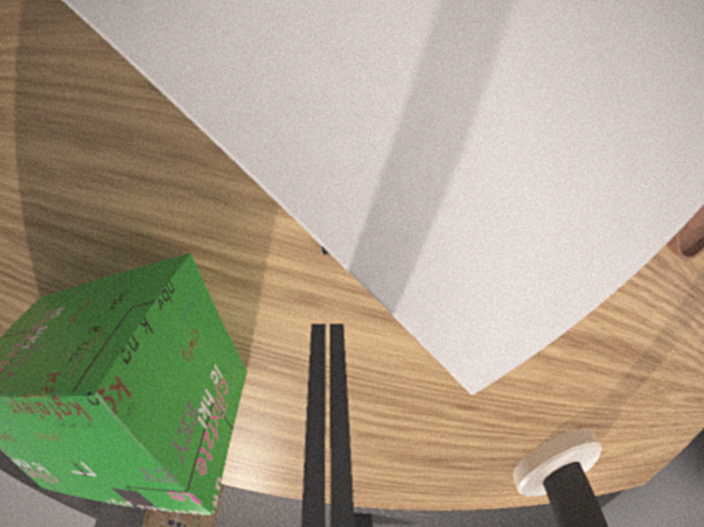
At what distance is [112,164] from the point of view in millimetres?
131

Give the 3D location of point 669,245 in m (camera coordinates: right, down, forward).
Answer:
(0.203, -0.014, 0.164)

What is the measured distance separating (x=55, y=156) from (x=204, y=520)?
2339mm

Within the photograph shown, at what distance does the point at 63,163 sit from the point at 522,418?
13.08 inches

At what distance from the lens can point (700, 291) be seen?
18.9cm

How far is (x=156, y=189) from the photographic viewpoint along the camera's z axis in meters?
0.139

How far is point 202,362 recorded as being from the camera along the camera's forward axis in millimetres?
142

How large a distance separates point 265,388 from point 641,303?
0.256 meters

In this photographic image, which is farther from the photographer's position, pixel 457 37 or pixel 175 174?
pixel 175 174

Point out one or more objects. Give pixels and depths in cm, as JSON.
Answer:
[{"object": "box", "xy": [450, 109], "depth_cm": 5.6}]

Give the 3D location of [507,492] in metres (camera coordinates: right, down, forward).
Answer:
(0.169, 0.237, 0.295)

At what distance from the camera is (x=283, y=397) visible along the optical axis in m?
0.202

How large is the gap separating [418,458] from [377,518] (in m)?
2.681

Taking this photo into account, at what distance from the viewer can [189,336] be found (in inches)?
5.34

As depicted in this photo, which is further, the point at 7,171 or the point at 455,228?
the point at 7,171

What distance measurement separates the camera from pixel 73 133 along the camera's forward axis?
4.78 inches

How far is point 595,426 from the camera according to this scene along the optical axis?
9.93 inches
